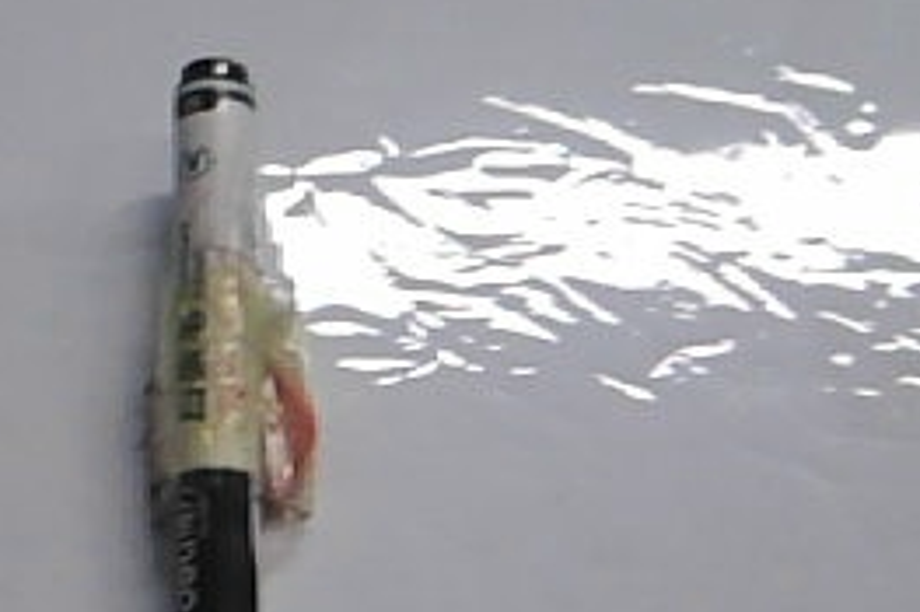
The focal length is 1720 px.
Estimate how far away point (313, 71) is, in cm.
34.7
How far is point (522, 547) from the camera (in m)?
0.315
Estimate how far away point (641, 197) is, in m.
0.341
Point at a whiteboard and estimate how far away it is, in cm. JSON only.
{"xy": [830, 180], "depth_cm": 34.4}
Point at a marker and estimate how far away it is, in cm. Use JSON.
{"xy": [232, 414], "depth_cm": 29.4}
